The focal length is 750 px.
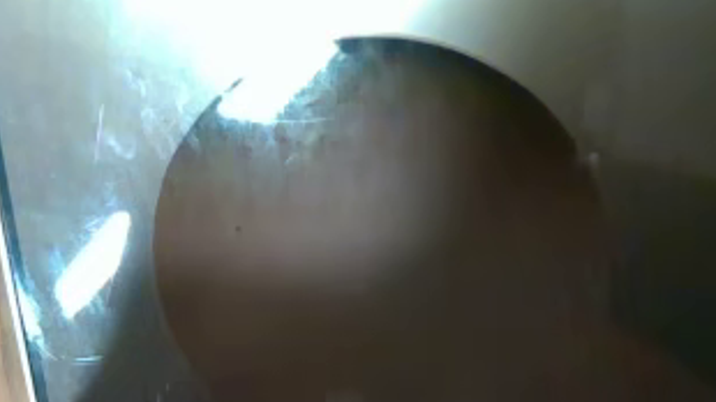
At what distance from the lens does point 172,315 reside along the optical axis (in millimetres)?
81

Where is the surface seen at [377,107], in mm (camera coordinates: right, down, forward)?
(2, -9, 76)

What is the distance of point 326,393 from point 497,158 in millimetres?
32

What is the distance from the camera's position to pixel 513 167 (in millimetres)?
77

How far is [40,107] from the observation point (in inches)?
3.06

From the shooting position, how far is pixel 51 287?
8.1 centimetres

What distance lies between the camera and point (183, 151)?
0.08 meters

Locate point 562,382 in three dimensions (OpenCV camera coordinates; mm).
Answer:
(23, 20, 81)

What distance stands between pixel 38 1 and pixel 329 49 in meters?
0.03

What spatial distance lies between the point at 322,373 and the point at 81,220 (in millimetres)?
30

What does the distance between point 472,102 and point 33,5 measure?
0.04m

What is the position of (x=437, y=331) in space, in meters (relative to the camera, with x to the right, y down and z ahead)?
(0.009, 0.014, 0.080)

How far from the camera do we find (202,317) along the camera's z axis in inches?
3.20

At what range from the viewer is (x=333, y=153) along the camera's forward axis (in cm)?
7.7

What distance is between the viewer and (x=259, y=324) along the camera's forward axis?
81 mm

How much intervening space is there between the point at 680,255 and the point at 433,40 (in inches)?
1.36

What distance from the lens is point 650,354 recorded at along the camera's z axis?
80 mm
